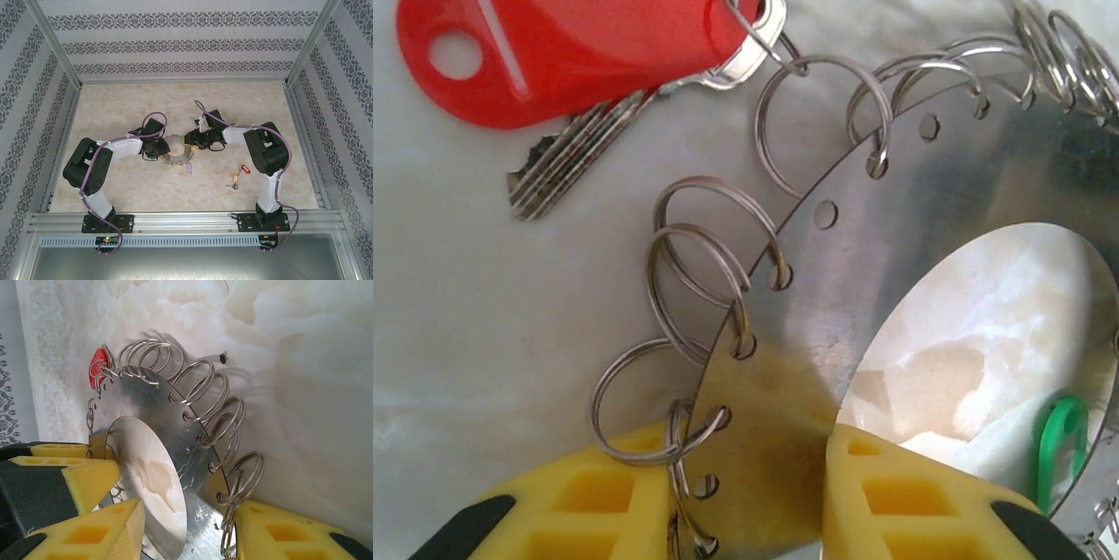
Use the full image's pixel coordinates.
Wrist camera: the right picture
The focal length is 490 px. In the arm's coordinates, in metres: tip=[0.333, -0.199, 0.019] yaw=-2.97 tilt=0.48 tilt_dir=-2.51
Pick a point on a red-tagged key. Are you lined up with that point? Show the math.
Red-tagged key: at (571, 33)
Spot straight below the gripper: (752, 447)
Gap right in the image ≈ -0.027 m
Gap up in the image ≈ 0.071 m
Image right, in the arm's axes = (cos(yaw), sin(yaw)) = (cos(-2.97), sin(-2.97)) = (-0.985, -0.171)
Image up, in the arm's axes = (-sin(yaw), cos(yaw)) = (0.171, -0.985)
Move = gap right × image right + gap up × image up = -0.027 × (-0.985, -0.171) + 0.071 × (0.171, -0.985) = (0.039, -0.065) m
Goal = tip + move = (0.333, -0.199) + (0.039, -0.065) = (0.372, -0.264) m
Length of the move = √(0.039² + (-0.065)²) = 0.076 m
Lined up (within 0.02 m)? 0.076 ≥ 0.02, so no
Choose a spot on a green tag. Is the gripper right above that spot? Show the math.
Green tag: at (1060, 440)
Spot straight below the gripper: (752, 447)
Gap right in the image ≈ 0.096 m
Gap up in the image ≈ -0.025 m
Image right, in the arm's axes = (cos(yaw), sin(yaw)) = (cos(-2.97), sin(-2.97)) = (-0.985, -0.171)
Image up, in the arm's axes = (-sin(yaw), cos(yaw)) = (0.171, -0.985)
Move = gap right × image right + gap up × image up = 0.096 × (-0.985, -0.171) + (-0.025) × (0.171, -0.985) = (-0.099, 0.008) m
Goal = tip + move = (0.333, -0.199) + (-0.099, 0.008) = (0.234, -0.191) m
Length of the move = √((-0.099)² + 0.008²) = 0.099 m
Lined up (within 0.02 m)? 0.099 ≥ 0.02, so no
